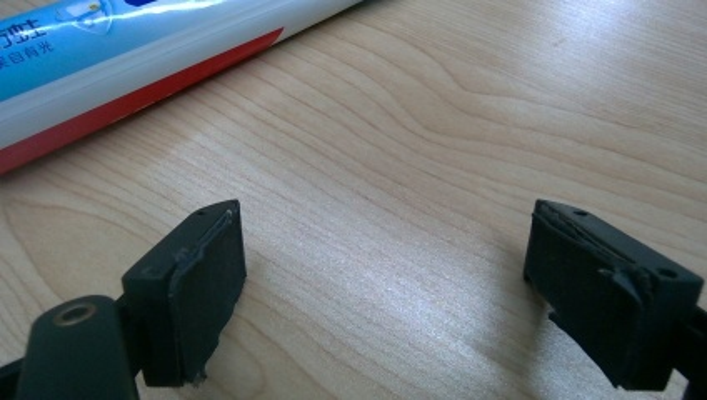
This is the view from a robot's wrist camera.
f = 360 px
The camera depth at the surface at (220, 344) is 10 cm.
The camera depth at the surface at (604, 289) is 6 cm.
The camera depth at the surface at (345, 74) is 14 cm.
The camera depth at the surface at (279, 50) is 15 cm.
The camera depth at the surface at (239, 135) is 13 cm.
The camera depth at the surface at (177, 210) is 11 cm.
